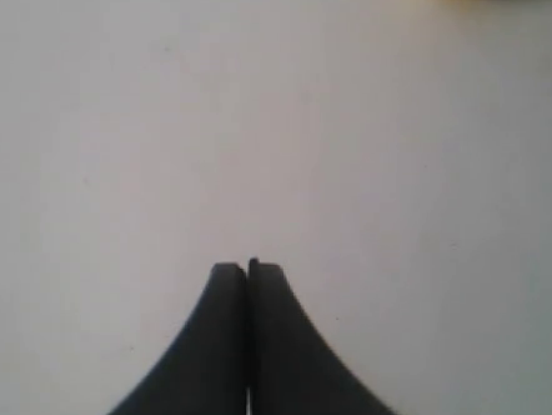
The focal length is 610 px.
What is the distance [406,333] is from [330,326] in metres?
0.033

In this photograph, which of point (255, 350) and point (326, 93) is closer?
point (255, 350)

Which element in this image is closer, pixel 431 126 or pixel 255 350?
pixel 255 350

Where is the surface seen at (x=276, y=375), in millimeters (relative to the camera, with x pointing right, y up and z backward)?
(0, -21, -81)

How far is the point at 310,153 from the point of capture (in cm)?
29.5

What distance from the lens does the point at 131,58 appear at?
30.9 centimetres

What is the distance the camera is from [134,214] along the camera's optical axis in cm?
29.7

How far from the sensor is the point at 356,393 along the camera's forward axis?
0.078m

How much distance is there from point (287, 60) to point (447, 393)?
0.546 feet

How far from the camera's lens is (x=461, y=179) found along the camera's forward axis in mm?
288

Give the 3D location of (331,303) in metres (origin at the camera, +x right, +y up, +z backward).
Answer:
(0.025, -0.042, -0.285)

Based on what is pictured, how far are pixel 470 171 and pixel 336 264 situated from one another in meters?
0.074

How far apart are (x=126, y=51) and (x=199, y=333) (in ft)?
0.818

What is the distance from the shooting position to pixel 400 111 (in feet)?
0.967

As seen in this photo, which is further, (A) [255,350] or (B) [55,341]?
(B) [55,341]

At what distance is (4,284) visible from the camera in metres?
0.296

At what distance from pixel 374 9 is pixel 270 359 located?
25.3 cm

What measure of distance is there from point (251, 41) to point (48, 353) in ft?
0.586

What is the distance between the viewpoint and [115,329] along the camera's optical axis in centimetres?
29.0

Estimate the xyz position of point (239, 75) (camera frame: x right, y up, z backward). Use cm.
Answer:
(-1.8, 6.6, -30.3)

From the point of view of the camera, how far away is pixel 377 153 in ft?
0.960
